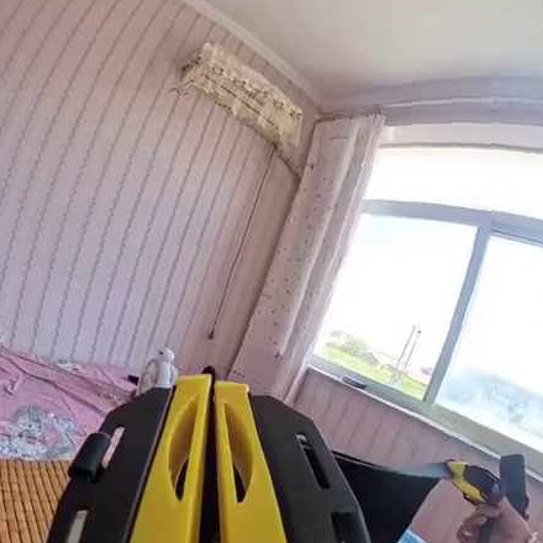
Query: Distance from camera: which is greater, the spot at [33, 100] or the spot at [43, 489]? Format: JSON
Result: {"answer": "spot at [33, 100]"}
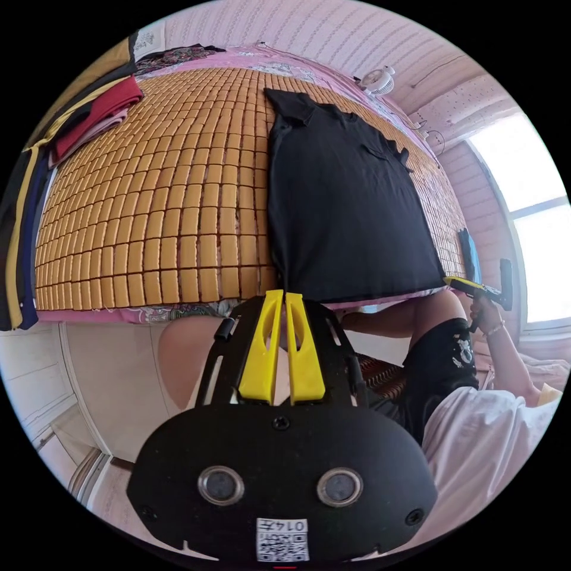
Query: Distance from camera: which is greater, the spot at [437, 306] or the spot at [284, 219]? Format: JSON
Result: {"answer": "spot at [437, 306]"}
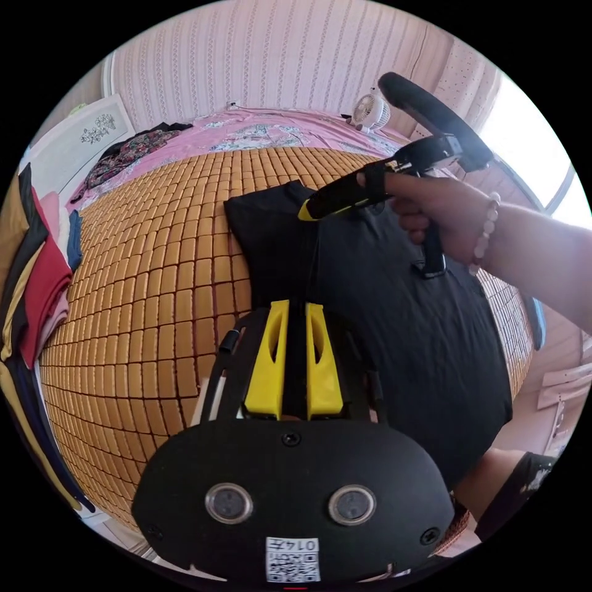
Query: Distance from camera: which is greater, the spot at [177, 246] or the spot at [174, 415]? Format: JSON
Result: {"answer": "spot at [177, 246]"}
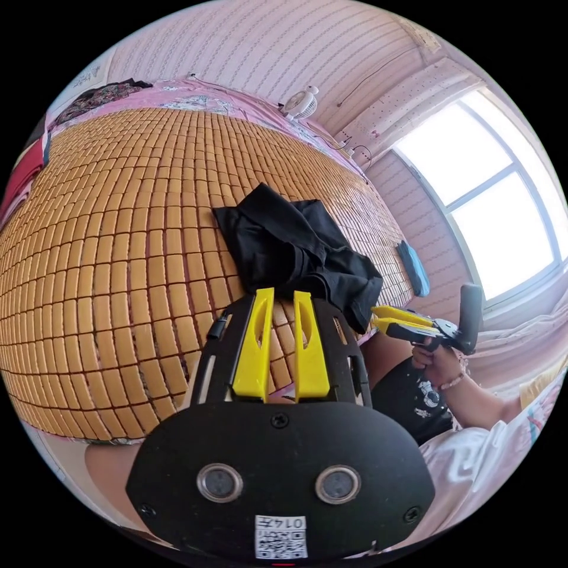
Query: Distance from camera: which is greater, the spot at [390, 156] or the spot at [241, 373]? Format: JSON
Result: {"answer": "spot at [390, 156]"}
